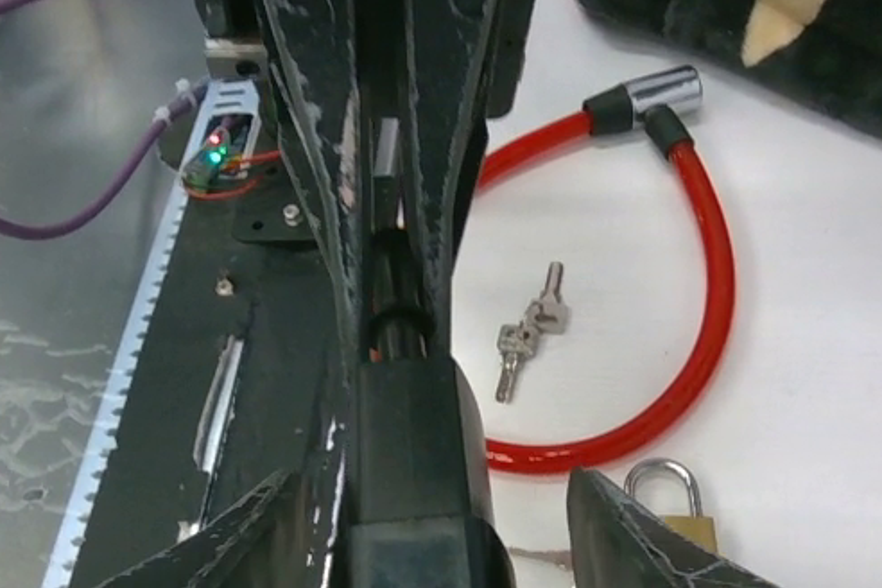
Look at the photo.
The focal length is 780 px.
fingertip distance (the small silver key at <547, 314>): 0.230 m.
